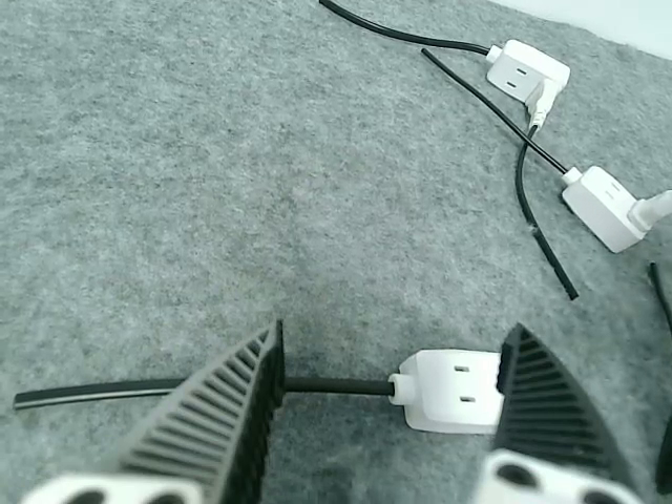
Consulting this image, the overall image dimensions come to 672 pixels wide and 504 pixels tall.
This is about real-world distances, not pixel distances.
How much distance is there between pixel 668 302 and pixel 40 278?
0.319 metres

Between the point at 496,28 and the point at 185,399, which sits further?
the point at 496,28

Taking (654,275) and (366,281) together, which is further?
(654,275)

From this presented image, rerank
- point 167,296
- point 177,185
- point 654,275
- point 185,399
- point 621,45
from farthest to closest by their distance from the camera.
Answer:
point 621,45 > point 654,275 > point 177,185 > point 167,296 > point 185,399

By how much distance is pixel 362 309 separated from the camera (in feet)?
0.686

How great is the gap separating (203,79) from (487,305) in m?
0.188

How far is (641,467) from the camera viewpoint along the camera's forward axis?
0.213 metres

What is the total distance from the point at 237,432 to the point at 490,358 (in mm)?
137

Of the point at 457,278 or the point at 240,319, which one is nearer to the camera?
the point at 240,319

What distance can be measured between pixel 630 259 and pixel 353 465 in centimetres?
22.0

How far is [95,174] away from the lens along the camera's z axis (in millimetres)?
202

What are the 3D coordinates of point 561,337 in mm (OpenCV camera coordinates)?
(114, 42, 237)

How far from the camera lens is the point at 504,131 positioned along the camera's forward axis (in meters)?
0.317

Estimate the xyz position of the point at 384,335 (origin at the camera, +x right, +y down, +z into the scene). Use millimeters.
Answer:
(22, 36, 206)

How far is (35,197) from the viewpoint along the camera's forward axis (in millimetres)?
187

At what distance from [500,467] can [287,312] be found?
0.127 metres

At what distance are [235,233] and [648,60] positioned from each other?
46.5cm

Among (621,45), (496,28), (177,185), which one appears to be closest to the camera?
(177,185)

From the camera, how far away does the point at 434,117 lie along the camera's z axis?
30.1cm

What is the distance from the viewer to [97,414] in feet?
0.511

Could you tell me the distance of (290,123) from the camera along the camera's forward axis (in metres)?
0.257

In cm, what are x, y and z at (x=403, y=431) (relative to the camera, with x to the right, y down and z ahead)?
(2.7, 7.0, 18.6)

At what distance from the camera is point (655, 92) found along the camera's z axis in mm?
425
